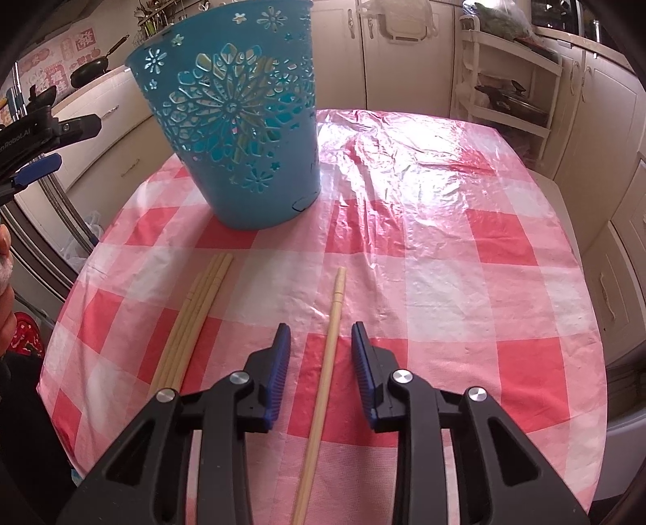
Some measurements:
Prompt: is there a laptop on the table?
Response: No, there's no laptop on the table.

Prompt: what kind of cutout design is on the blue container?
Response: It has flower-shaped cutouts, with a large bloom and smaller flowers around it.

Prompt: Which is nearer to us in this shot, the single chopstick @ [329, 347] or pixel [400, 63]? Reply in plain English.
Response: The single chopstick @ [329, 347] is nearer the lens.

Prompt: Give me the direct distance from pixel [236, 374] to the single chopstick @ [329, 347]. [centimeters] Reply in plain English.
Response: Looks like 5.7cm.

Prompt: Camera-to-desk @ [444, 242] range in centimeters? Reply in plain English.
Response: Somewhere near 15.8cm.

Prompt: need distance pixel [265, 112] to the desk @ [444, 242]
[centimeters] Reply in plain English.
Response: Best guess: 14.2cm.

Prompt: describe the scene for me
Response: A table with a shiny plastic cover stands in a kitchen, with a blue container and some thin wooden sticks on it. Black gripper jaws reach in from the bottom of the view. Pale cabinets, drawers and a white shelf rack with pans are in the background.

